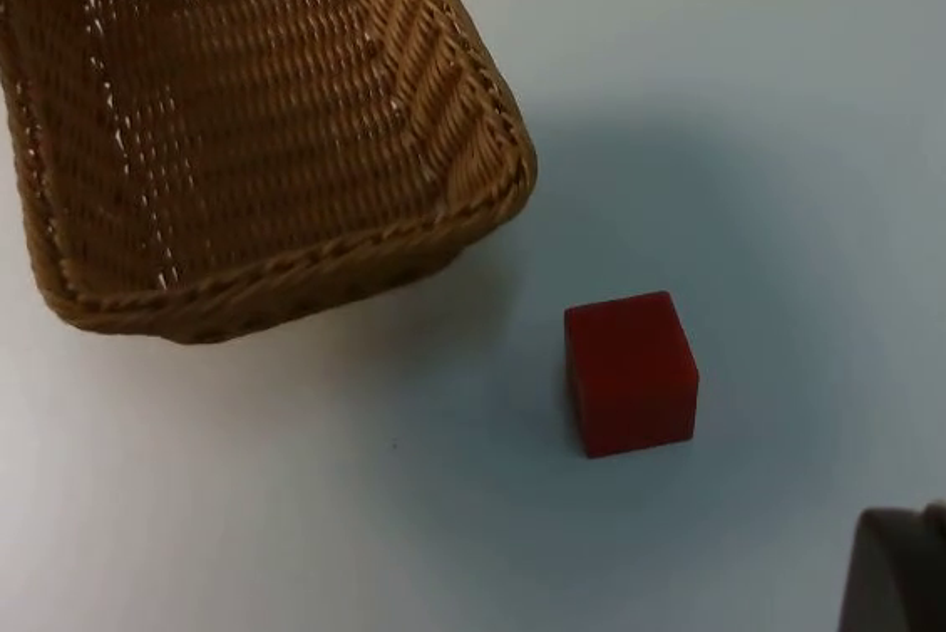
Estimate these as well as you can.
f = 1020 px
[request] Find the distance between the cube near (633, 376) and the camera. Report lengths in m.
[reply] Roughly 0.430 m.
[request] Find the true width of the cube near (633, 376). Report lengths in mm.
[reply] Somewhere near 55 mm.
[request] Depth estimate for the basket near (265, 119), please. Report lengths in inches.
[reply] Its depth is about 22.8 in.
